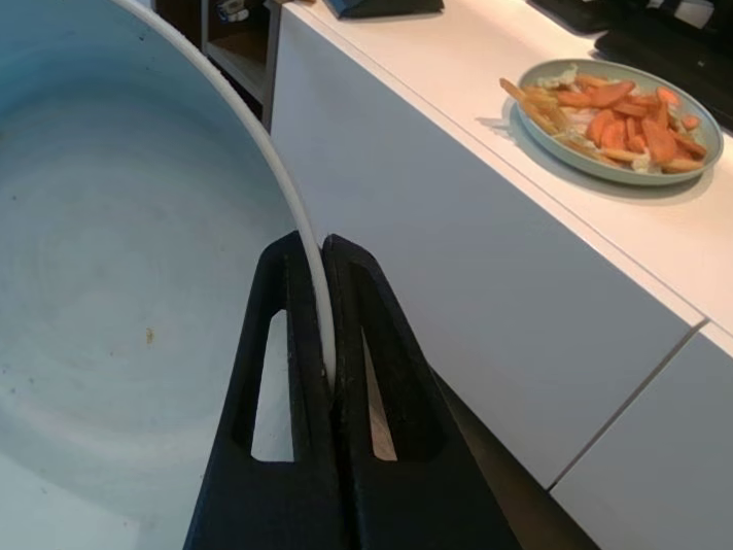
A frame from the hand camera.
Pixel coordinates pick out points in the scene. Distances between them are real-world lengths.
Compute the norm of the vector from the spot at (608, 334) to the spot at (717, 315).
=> The distance is about 8.3 centimetres.
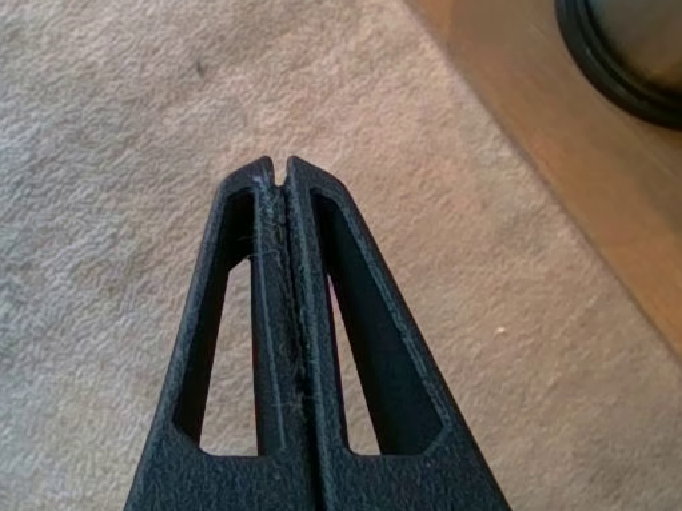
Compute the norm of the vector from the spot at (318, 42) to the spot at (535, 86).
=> The distance is about 19.1 centimetres.
